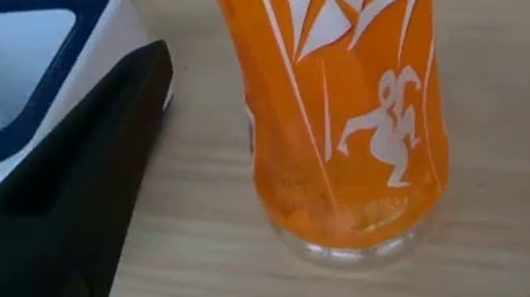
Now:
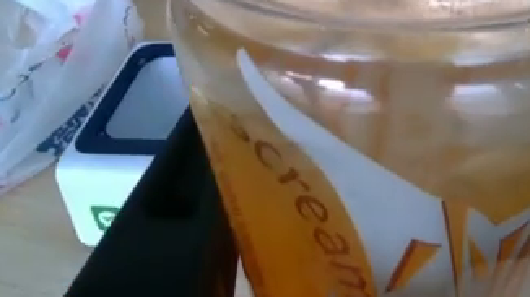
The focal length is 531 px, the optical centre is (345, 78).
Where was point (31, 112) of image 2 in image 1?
out of view
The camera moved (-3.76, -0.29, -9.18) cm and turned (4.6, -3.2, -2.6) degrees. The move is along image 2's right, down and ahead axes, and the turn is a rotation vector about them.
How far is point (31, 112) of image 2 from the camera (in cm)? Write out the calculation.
Same point in image 1: out of view, so can't triangulate
Depth by eye: about 31.0 cm
